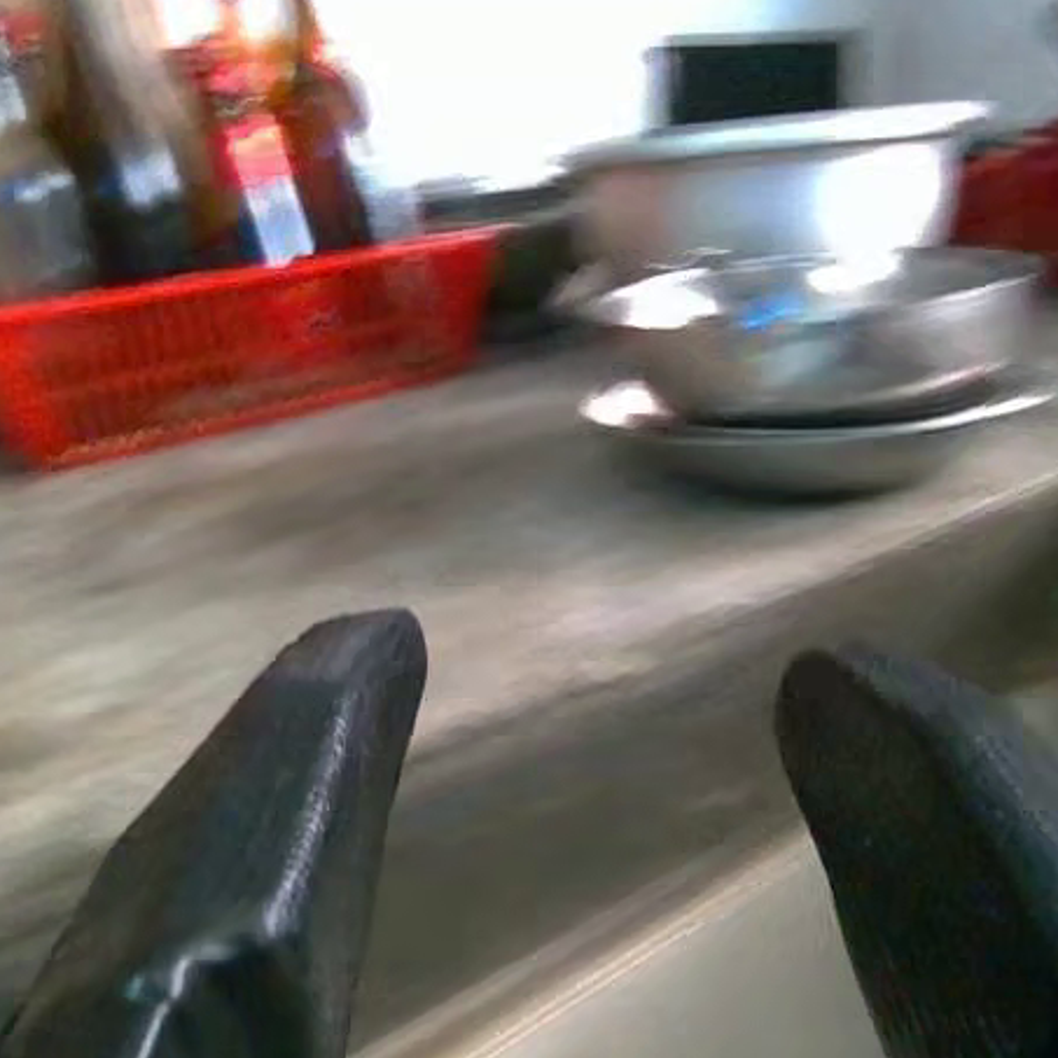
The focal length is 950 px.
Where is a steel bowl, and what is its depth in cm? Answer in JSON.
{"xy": [855, 181], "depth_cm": 49.1}
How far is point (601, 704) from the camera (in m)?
0.25
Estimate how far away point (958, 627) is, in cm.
33.7
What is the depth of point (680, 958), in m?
0.30
